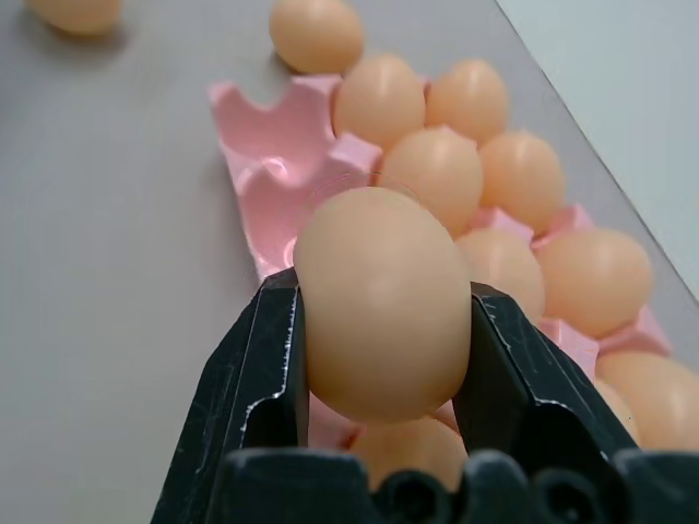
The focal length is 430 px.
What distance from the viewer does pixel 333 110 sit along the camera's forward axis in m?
0.181

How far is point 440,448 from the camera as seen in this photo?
0.098m

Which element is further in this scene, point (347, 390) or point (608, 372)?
point (608, 372)

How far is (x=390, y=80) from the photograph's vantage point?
6.90 inches

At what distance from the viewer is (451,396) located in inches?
3.21

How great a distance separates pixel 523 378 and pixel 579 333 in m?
0.096

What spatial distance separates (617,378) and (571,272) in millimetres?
37

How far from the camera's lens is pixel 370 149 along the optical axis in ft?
0.544

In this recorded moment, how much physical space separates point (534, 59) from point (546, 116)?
0.204 feet

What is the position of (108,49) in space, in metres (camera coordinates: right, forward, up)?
(-0.111, 0.201, 0.100)

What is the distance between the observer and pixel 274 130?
0.183 metres

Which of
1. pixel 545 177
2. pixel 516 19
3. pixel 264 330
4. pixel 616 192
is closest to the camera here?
pixel 264 330

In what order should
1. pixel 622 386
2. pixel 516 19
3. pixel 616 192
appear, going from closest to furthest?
pixel 622 386
pixel 616 192
pixel 516 19

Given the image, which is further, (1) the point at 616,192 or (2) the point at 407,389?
(1) the point at 616,192

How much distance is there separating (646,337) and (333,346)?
13.3cm

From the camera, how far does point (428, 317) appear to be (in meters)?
0.074

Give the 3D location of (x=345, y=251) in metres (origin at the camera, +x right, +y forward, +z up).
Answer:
(0.000, 0.081, 0.002)

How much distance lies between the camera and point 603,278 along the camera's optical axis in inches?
5.83

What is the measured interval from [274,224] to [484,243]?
2.86 inches

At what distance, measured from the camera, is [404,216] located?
86 millimetres

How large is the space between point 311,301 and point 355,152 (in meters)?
0.097

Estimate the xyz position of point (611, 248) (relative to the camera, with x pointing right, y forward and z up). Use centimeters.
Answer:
(9.5, 15.3, 0.5)

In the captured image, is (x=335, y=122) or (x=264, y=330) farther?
(x=335, y=122)
